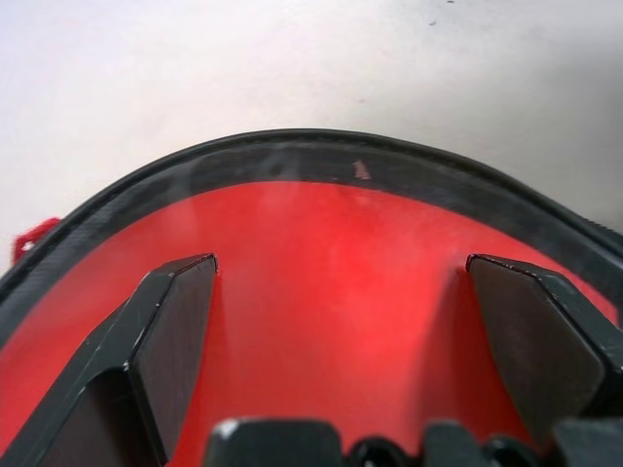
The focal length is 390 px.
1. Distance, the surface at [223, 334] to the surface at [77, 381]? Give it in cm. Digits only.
4.6
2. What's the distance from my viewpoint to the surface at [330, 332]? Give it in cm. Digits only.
9.9
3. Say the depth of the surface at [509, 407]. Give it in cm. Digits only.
8.6
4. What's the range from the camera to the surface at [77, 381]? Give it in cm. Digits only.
5.6
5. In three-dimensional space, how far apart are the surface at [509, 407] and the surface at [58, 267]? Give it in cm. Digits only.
12.4
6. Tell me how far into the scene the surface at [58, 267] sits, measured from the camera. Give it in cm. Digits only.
11.0
